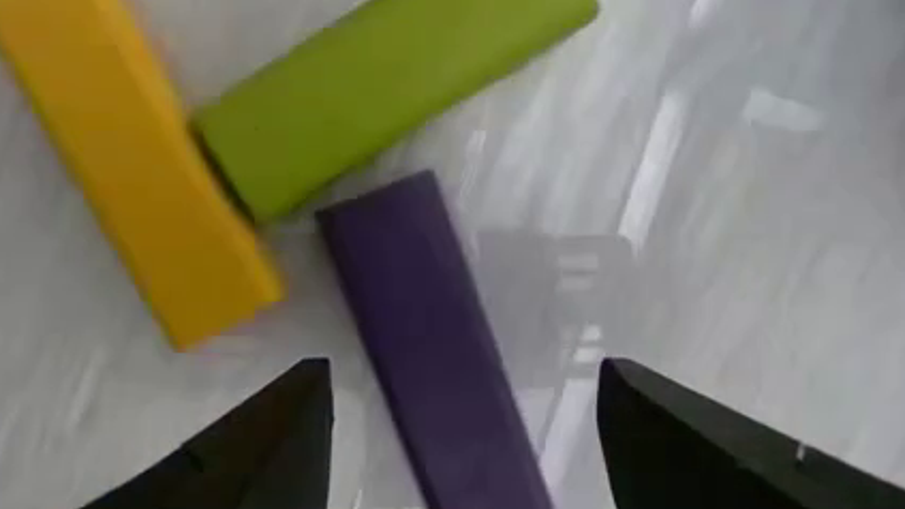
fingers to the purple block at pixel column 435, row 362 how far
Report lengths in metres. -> 0.027 meters.
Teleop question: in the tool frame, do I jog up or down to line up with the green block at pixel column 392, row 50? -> Up.
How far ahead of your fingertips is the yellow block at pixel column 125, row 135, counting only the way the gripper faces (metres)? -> 0.034 meters.
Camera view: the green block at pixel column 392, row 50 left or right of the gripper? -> Left.
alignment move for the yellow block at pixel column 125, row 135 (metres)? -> Left by 0.059 meters, up by 0.035 meters.
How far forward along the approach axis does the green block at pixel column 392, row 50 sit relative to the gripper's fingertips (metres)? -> 0.039 meters.
